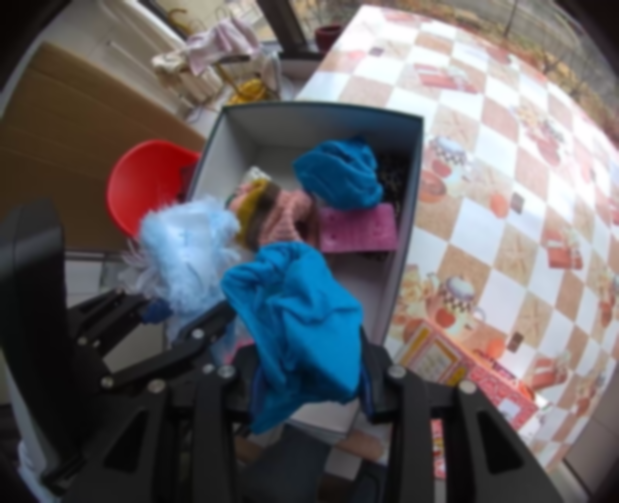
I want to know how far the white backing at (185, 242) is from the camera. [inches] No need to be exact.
It's roughly 5 in from the lens.
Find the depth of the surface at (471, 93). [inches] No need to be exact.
I'd say 9 in.
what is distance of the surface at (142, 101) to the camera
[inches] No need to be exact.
18 in or so.
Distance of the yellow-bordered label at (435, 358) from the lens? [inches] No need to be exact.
About 6 in.
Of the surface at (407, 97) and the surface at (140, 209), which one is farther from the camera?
That would be the surface at (140, 209).
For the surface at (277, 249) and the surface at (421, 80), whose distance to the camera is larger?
The surface at (421, 80), by depth.
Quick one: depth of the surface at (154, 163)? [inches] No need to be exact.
Roughly 20 in.
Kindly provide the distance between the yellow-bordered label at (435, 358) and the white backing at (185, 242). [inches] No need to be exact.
Approximately 8 in.
